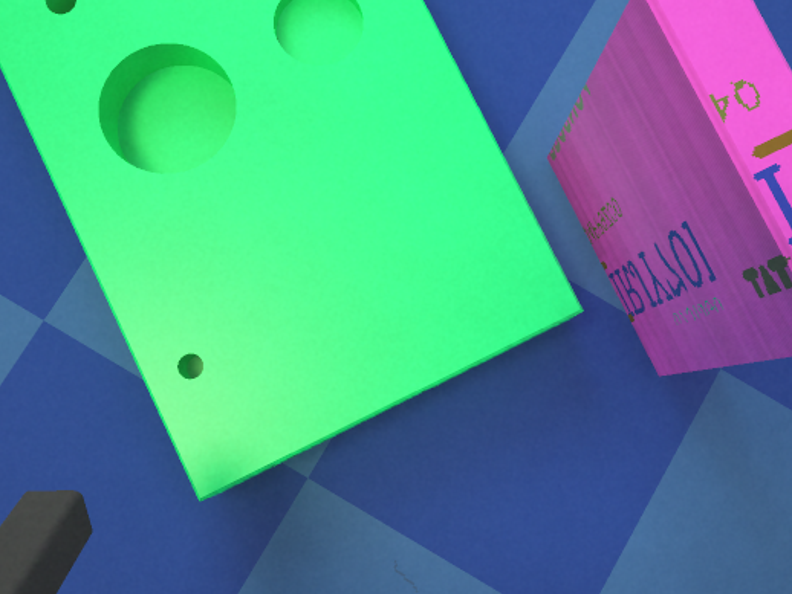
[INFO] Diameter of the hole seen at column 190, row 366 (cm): 0.4 cm
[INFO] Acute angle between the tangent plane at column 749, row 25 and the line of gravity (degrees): 90°
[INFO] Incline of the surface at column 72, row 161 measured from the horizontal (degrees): 0°
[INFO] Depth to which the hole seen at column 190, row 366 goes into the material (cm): 0.6 cm
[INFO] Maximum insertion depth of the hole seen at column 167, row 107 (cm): 0.9 cm
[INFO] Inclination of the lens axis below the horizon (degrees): 82°
